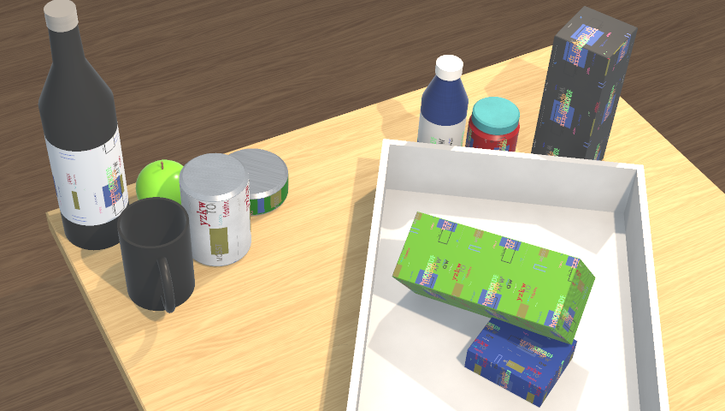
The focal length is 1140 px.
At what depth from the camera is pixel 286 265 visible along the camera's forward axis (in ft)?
4.16

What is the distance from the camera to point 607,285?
1.26 metres

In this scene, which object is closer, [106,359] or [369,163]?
[369,163]

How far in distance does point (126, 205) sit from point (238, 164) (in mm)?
144

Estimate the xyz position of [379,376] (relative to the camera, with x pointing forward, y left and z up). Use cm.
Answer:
(116.4, -1.7, -17.5)

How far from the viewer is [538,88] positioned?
1508 mm

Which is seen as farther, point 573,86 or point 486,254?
point 573,86

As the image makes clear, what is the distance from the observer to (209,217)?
1.20m

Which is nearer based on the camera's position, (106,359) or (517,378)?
(517,378)

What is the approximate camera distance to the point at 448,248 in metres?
1.17

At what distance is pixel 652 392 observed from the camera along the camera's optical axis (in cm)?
110.2

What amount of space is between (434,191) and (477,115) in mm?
105

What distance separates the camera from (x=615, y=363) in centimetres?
118.9

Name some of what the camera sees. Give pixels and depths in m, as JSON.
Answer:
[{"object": "mug", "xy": [156, 264], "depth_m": 1.163}, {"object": "can", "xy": [217, 208], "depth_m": 1.194}, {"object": "box", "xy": [519, 360], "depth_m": 1.148}]

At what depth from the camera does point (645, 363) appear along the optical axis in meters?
1.15

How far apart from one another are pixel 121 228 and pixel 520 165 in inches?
17.96

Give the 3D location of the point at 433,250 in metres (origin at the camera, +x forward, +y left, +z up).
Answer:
(1.171, -0.073, -0.046)

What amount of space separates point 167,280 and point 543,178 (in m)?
0.46
